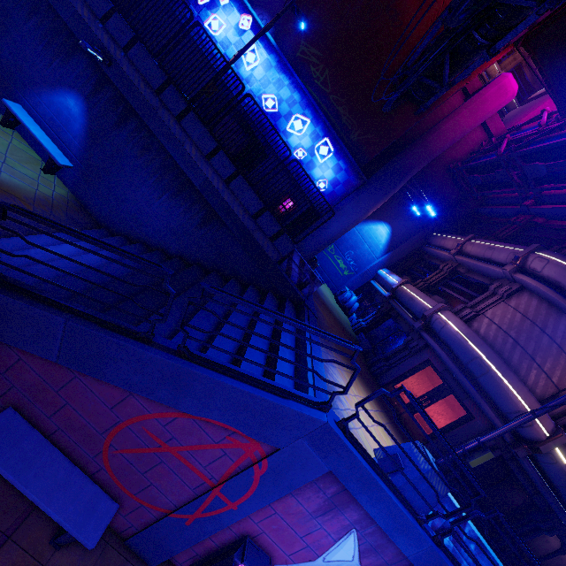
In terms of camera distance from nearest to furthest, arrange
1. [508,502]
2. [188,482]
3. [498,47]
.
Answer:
[188,482] → [498,47] → [508,502]

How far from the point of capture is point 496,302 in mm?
12750

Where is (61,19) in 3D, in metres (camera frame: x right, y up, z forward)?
(-6.89, 8.21, 8.80)

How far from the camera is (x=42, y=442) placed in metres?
4.58

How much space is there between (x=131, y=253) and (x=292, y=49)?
16053mm

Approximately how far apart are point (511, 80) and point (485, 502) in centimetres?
2193

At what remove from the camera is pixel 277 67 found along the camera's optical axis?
1436 centimetres

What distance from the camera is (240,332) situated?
283 inches

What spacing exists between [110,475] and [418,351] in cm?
1276

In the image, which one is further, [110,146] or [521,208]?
[521,208]

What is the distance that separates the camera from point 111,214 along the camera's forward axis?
10250 millimetres

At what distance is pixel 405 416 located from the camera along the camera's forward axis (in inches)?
505

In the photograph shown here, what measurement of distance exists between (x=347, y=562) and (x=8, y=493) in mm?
6033

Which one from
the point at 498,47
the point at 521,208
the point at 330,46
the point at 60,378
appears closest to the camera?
the point at 60,378

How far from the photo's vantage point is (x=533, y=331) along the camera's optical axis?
1129 cm

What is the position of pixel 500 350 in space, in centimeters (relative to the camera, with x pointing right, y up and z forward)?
(887, -276, 1156)

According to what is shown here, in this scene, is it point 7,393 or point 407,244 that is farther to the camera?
point 407,244

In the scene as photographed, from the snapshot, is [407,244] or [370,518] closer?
[370,518]

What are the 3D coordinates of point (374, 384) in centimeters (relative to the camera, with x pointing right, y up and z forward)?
(411, -455, 1271)

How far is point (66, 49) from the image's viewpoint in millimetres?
9000

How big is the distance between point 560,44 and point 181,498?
67.9 ft

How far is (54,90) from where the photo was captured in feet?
30.6

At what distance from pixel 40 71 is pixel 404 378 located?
18.3 metres
